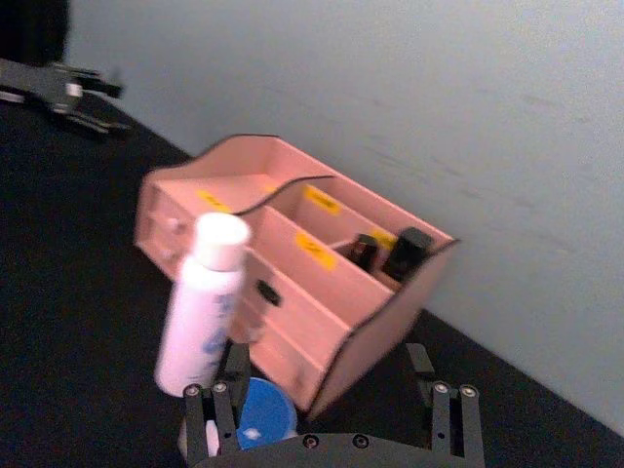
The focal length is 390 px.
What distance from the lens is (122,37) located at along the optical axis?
31.24 inches

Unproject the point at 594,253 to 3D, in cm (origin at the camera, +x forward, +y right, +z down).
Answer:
(41.6, 31.1, 2.2)

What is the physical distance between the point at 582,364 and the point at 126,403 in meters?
0.481

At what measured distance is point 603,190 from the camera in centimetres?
40.1

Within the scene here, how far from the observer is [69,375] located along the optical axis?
279 millimetres

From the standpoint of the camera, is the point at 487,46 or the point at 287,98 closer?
the point at 487,46

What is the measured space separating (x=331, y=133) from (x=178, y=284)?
0.378 meters

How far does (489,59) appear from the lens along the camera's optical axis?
0.431 metres

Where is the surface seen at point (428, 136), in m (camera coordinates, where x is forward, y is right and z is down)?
(0.487, 0.151, -0.125)

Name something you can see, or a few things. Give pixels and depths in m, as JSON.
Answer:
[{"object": "blue lid", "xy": [261, 420], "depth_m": 0.241}, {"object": "bottle", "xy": [200, 312], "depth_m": 0.253}, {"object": "box", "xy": [293, 293], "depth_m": 0.313}]

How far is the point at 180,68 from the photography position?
0.714 metres

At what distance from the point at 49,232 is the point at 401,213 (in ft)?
1.254

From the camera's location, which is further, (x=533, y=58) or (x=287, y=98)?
(x=287, y=98)

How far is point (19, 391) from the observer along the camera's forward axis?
0.848 ft

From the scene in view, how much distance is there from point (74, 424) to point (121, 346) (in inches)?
2.84

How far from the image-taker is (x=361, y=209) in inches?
17.94

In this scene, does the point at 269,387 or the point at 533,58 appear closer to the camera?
the point at 269,387

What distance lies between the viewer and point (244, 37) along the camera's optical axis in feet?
2.025
